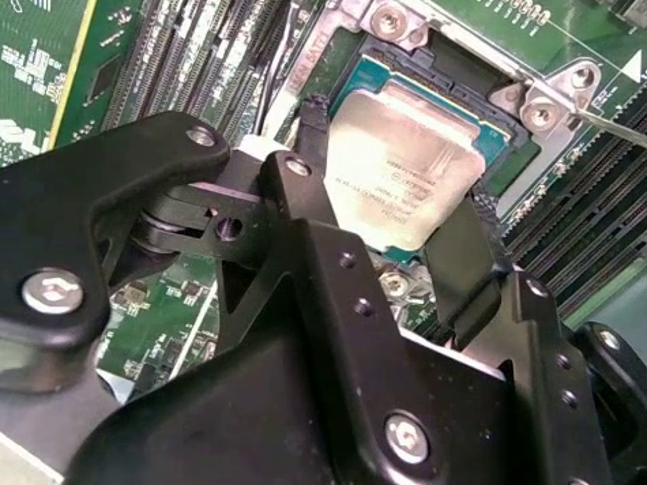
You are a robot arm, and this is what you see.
**Relative to the camera, is the point at <476, 267> farther off than the point at <192, 397>? (yes/no)**
yes

**Of the point at <412, 380> and the cpu near <403, 169>, which sits deeper in the scene?**
the cpu near <403, 169>

**what's the real distance the cpu near <403, 169> to the point at <476, 267>
Answer in cm. A rough figure will do.**
3 cm

**Now determine: the point at <477, 53> or the point at <204, 290>, which is farther from the camera?**
the point at <204, 290>

**How far back from the lens is the point at <467, 105> in cm? A rough figure will do.**
14 cm

**Compute the depth of the point at <406, 382> in camera coordinates. Answer in cm. A rough figure will do.**
7 cm

